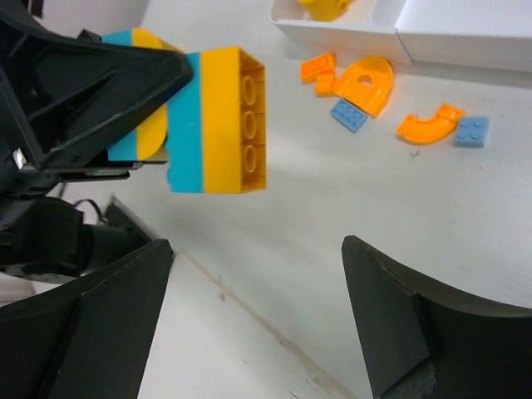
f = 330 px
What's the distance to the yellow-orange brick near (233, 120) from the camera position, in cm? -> Roughly 14 cm from the viewpoint.
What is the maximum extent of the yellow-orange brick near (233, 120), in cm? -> About 6 cm, I think.
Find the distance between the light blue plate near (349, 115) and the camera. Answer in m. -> I'd estimate 0.27 m.
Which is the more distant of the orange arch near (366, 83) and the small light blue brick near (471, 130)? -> Farther: the orange arch
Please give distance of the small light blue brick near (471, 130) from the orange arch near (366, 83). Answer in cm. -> I get 9 cm.
